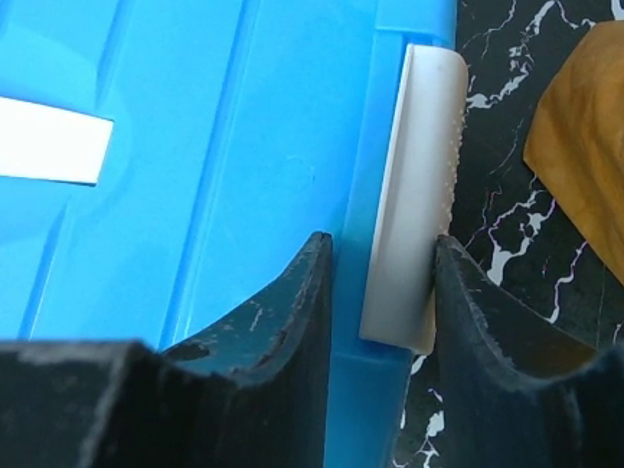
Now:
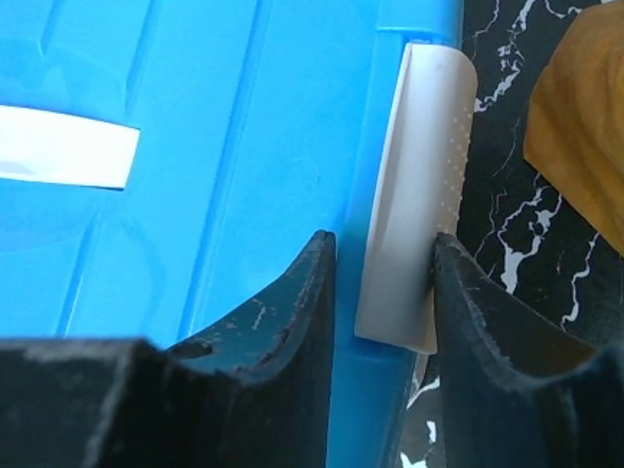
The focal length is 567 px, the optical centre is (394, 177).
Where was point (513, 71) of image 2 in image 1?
[522, 73]
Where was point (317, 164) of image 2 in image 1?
moved
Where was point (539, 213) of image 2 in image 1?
[531, 216]
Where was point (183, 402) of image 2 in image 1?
on the gripper
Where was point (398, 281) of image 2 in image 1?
moved
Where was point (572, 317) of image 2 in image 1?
[552, 320]
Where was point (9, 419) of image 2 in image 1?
on the gripper
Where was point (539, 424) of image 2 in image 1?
on the gripper
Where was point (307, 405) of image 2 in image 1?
on the gripper
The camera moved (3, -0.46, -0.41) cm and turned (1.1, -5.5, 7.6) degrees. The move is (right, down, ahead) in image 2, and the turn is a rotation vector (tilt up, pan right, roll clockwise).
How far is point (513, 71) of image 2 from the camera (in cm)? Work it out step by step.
In image 1: (522, 73)
Lens distortion: small
Corrected for the turn = (522, 73) rotated by (-1.1, 5.5, -7.6) degrees = (565, 62)
Parallax in x = 565 − 513 = 52 px
Pixels from centre = 565 − 394 = 171 px
Depth = (focal length × move right − pixels from centre × move ahead) ÷ parallax = (567 × 3 − 171 × (-0.41)) ÷ 52 = (1701 − (-70.11)) ÷ 52 = 1771.11 ÷ 52 = 34.1 cm
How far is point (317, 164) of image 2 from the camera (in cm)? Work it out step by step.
In image 1: it moved, so can't triangulate
Estimated depth ≈ 16.1 cm
